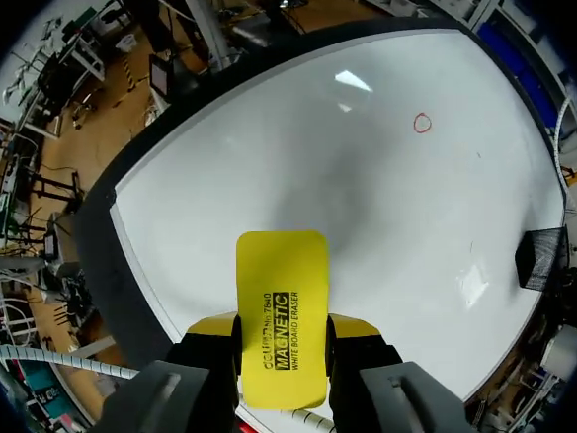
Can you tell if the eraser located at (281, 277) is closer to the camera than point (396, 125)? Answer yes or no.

Yes.

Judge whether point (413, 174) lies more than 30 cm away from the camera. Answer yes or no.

No.

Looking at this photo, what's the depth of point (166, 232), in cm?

19.5

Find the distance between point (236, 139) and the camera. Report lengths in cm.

20.3

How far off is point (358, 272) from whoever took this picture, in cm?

18.0

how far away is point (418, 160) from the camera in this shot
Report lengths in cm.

19.0

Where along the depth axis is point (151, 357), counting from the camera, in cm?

18.1

